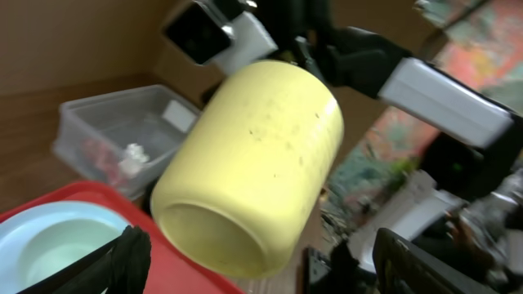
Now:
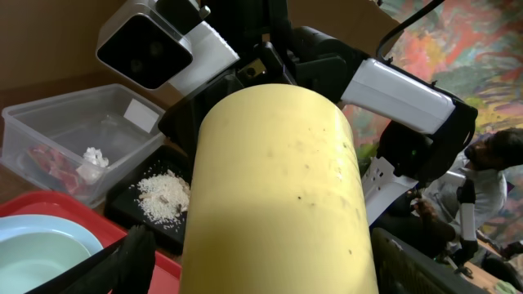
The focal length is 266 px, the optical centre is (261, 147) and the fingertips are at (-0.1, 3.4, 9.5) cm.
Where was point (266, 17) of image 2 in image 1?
[309, 16]
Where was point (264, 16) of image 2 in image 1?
[307, 15]
